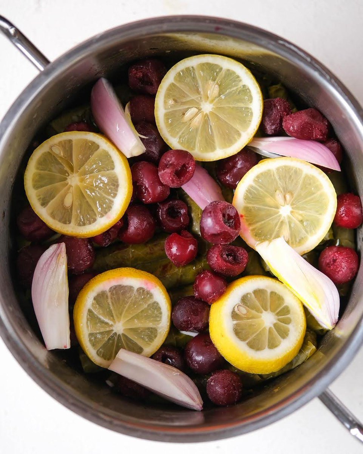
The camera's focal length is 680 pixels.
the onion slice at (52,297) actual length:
5.1cm
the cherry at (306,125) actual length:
2.4cm
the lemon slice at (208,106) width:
5.5cm
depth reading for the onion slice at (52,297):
34.0cm
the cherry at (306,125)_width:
1.6cm
